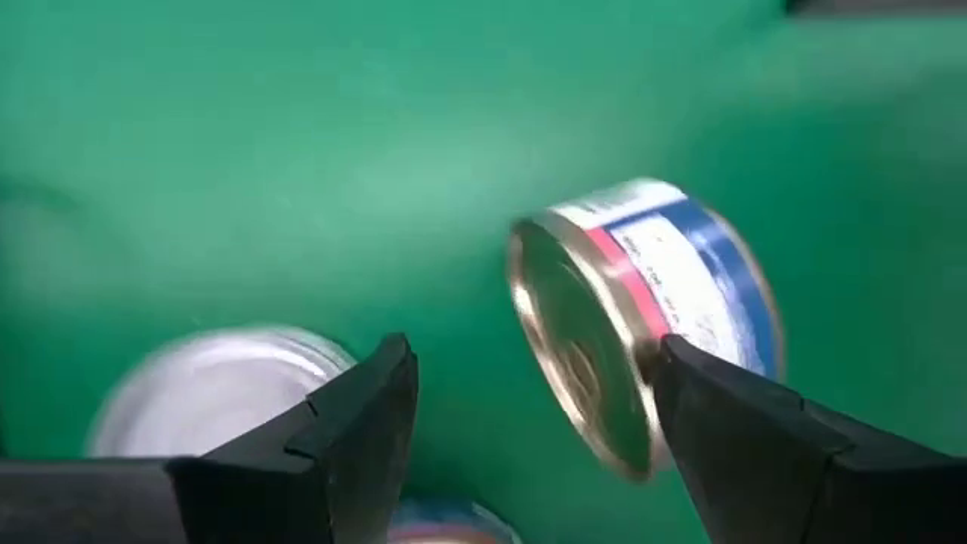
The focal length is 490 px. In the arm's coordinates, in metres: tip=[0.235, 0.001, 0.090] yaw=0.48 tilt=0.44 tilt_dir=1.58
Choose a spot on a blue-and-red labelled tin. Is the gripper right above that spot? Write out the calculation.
Blue-and-red labelled tin: pixel (642, 340)
Going straight down, the gripper lands at: (468, 334)
Gap right in the image ≈ 0.023 m
Gap up in the image ≈ 0.005 m
Image right, in the arm's axes = (cos(yaw), sin(yaw)) = (cos(0.48), sin(0.48)) = (0.887, 0.462)
Image up, in the arm's axes = (-sin(yaw), cos(yaw)) = (-0.462, 0.887)
Move = gap right × image right + gap up × image up = 0.023 × (0.887, 0.462) + 0.005 × (-0.462, 0.887) = (0.018, 0.015) m
Goal = tip + move = (0.235, 0.001) + (0.018, 0.015) = (0.253, 0.016) m
Distance to move = √(0.018² + 0.015²) = 0.023 m
Lined up (within 0.02 m)? 0.023 ≥ 0.02, so no
